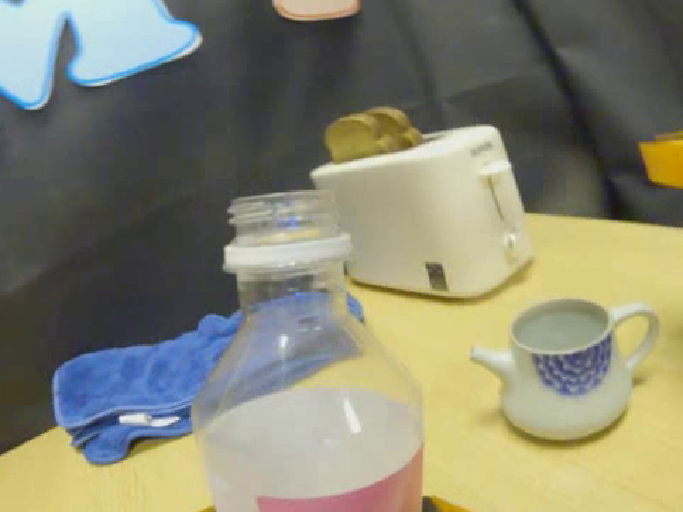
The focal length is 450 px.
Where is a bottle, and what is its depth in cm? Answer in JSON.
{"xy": [308, 413], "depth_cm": 9.2}
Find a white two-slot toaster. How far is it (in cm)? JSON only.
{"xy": [426, 199], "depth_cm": 39.3}
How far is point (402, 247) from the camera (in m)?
0.453
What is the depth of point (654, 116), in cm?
48.3
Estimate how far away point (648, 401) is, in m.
0.233
